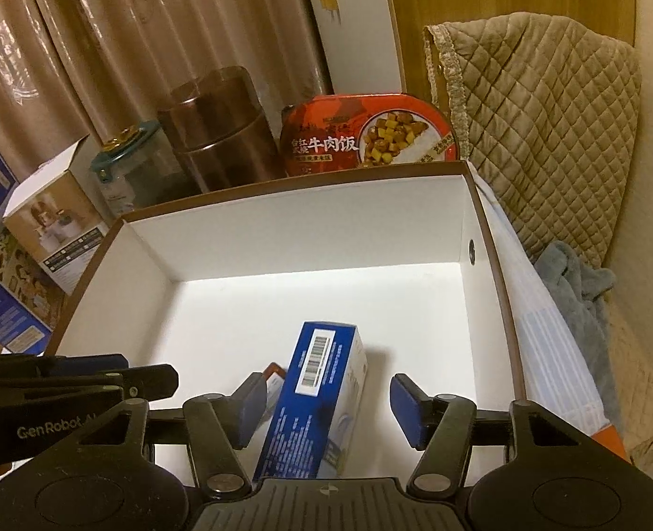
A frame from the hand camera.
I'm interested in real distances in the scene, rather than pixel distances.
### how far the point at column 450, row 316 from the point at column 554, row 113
14.9 inches

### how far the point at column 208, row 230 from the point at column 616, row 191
27.1 inches

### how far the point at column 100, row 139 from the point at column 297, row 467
53.6 inches

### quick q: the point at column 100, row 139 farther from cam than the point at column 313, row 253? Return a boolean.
True

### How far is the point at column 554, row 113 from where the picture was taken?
16.2 inches

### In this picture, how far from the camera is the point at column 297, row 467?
7.0 inches

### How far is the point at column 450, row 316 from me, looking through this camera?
11.6 inches

